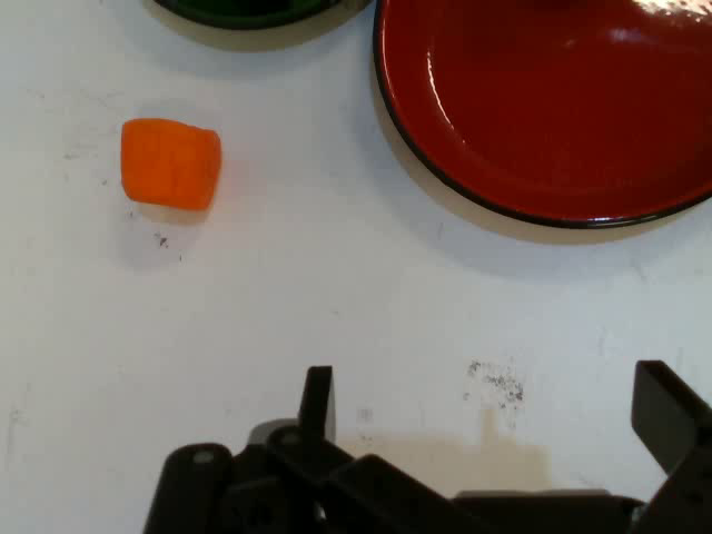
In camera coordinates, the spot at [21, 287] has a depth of 46 centimeters.
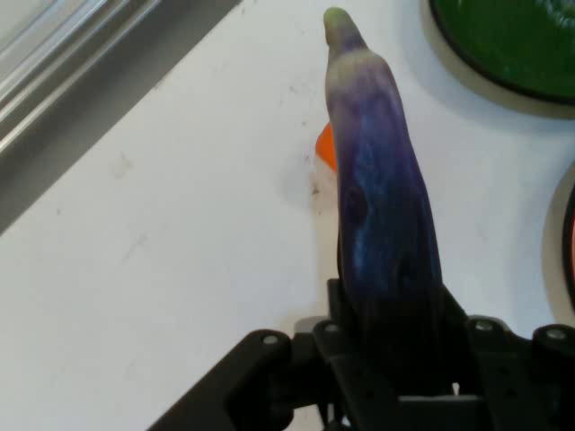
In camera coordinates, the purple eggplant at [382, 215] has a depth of 15 centimeters.
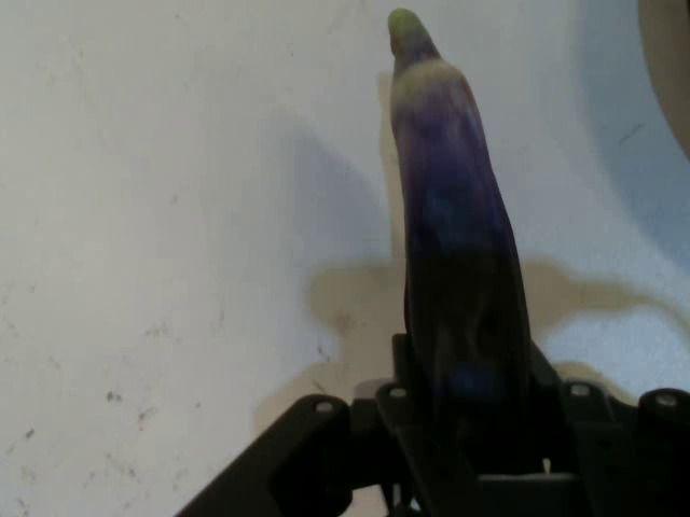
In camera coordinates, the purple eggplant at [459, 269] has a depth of 15 centimeters.
